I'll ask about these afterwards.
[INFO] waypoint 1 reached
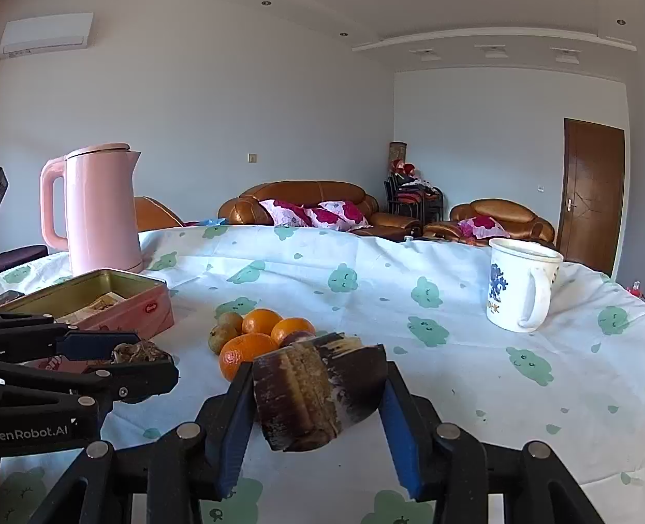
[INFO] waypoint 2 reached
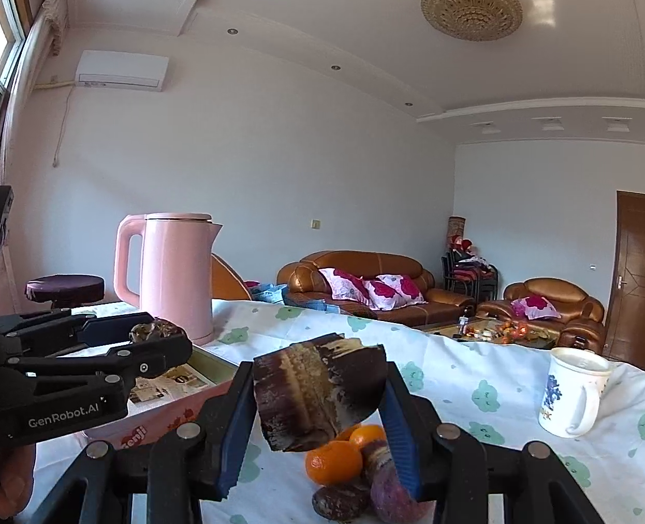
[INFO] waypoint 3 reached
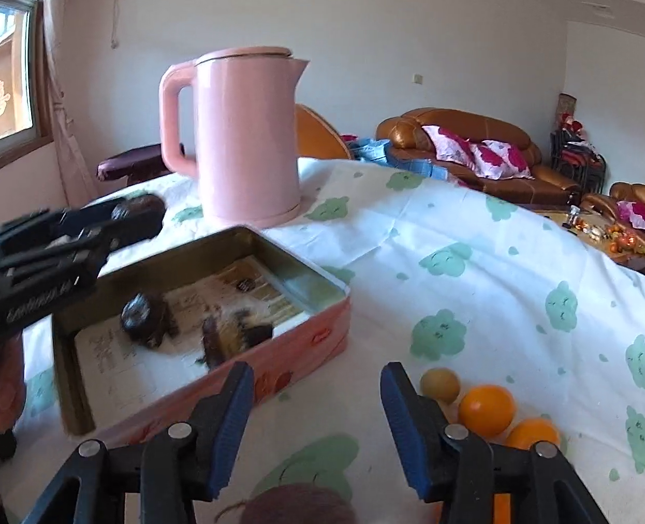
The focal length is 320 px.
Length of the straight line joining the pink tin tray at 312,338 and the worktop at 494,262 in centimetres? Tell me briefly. About 24.3 cm apart.
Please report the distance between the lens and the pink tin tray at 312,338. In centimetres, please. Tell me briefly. Somewhere near 18.9 cm.
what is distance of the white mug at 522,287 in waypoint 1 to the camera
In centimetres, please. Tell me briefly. About 30.2 cm.
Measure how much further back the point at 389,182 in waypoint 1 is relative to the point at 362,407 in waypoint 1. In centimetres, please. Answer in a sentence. The point at 389,182 in waypoint 1 sits 416.1 cm further back.
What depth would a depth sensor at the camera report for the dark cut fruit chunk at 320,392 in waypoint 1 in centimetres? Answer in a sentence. It's roughly 9.5 cm from the lens.
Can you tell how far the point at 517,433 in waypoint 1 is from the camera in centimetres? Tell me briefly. About 16.6 cm.
